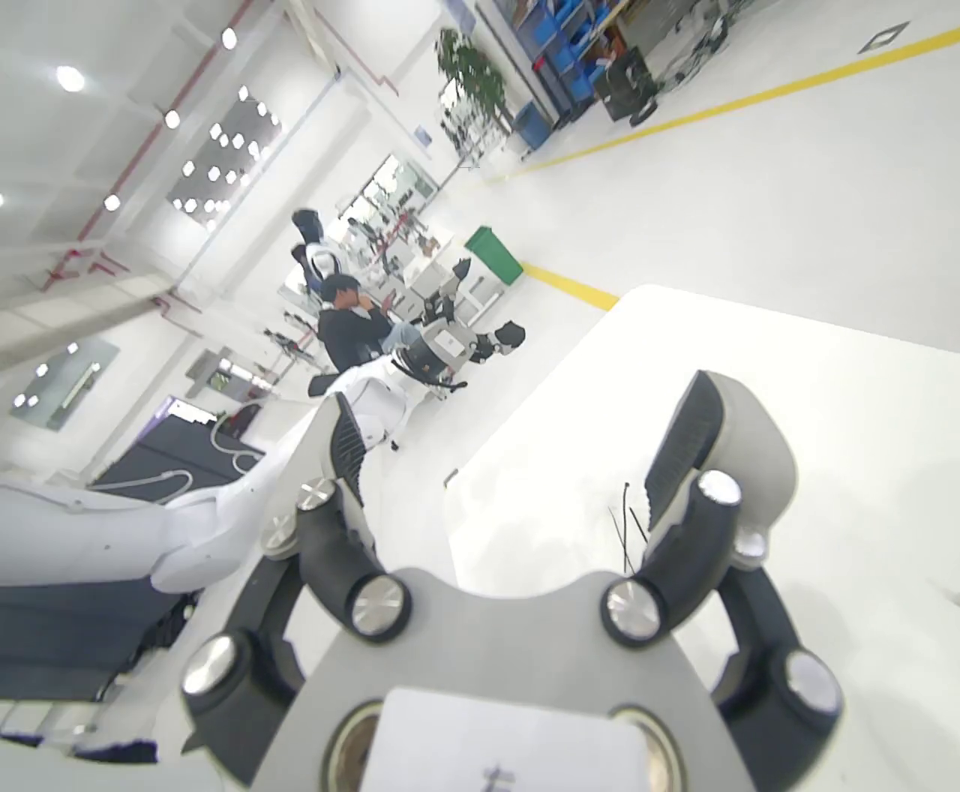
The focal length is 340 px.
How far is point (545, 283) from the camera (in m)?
2.422
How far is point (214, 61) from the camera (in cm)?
453.2
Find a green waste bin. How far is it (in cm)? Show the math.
Pixel: (484, 246)
Opposite edges: (474, 234), (518, 275)
Size in the image = √((518 - 474)² + (275 - 234)²) = 60 px
True size ≈ 48.6 cm
Depth = focal length × true size / size in the image = 340 × 48.6 / 60 = 275.4 cm
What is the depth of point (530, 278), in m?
2.637
